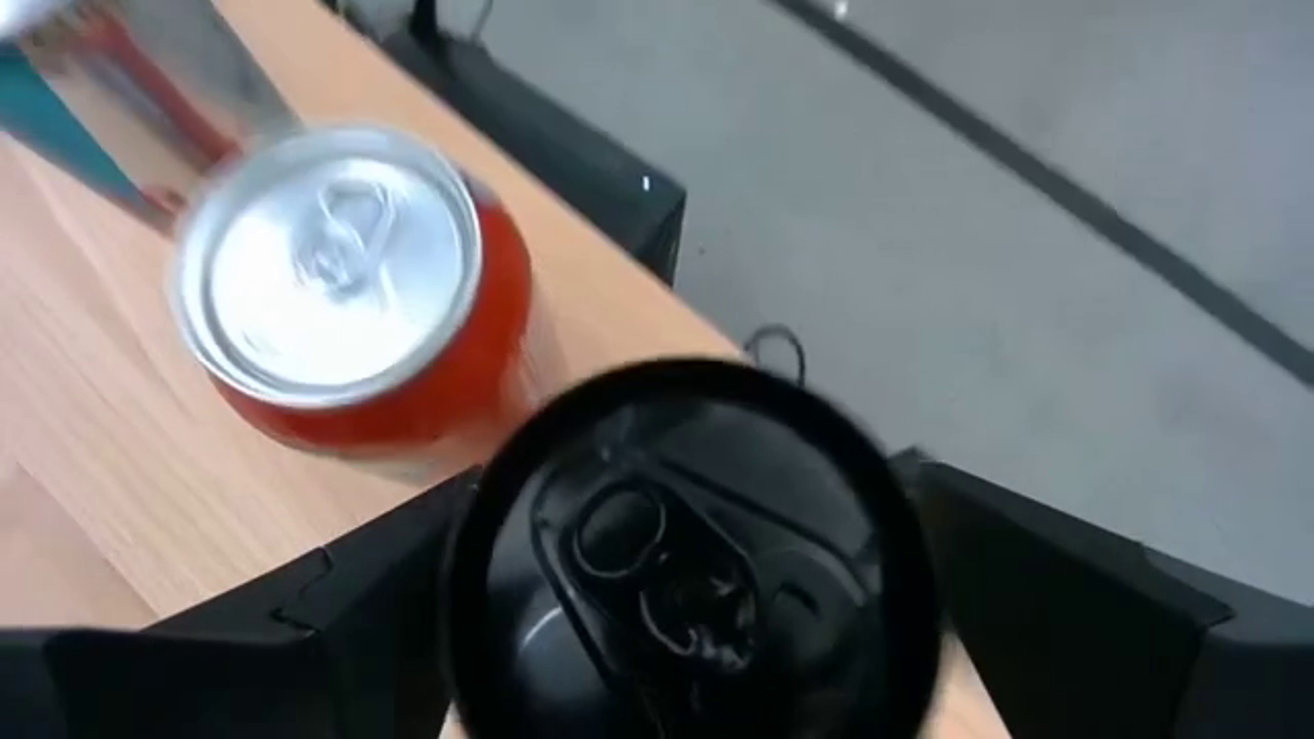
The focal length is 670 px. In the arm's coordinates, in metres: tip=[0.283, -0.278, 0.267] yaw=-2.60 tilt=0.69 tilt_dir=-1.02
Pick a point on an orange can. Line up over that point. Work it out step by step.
Orange can: pixel (350, 288)
Going straight down, the gripper lands at: (715, 485)
Error right in the image ≈ -0.064 m
Error up in the image ≈ 0.034 m
Image right, in the arm's axes = (cos(yaw), sin(yaw)) = (cos(-2.60), sin(-2.60)) = (-0.857, -0.516)
Image up, in the arm's axes = (-sin(yaw), cos(yaw)) = (0.516, -0.857)
Move = error right * image right + error up * image up = -0.064 * (-0.857, -0.516) + 0.034 * (0.516, -0.857) = (0.072, 0.004) m
Goal = tip + move = (0.283, -0.278) + (0.072, 0.004) = (0.355, -0.274) m
Distance to move = sqrt(0.072^2 + 0.004^2) = 0.072 m
Lined up already (within 0.02 m)? 0.072 >= 0.02, so no
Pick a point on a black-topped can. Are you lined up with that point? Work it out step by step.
Black-topped can: pixel (688, 559)
Going straight down, the gripper lands at: (715, 485)
Error right in the image ≈ -0.006 m
Error up in the image ≈ -0.013 m
Image right, in the arm's axes = (cos(yaw), sin(yaw)) = (cos(-2.60), sin(-2.60)) = (-0.857, -0.516)
Image up, in the arm's axes = (-sin(yaw), cos(yaw)) = (0.516, -0.857)
Move = error right * image right + error up * image up = -0.006 * (-0.857, -0.516) + (-0.013) * (0.516, -0.857) = (-0.002, 0.014) m
Goal = tip + move = (0.283, -0.278) + (-0.002, 0.014) = (0.281, -0.264) m
Distance to move = sqrt((-0.002)^2 + 0.014^2) = 0.014 m
Lined up (within 0.02 m)? 0.014 < 0.02, so yes
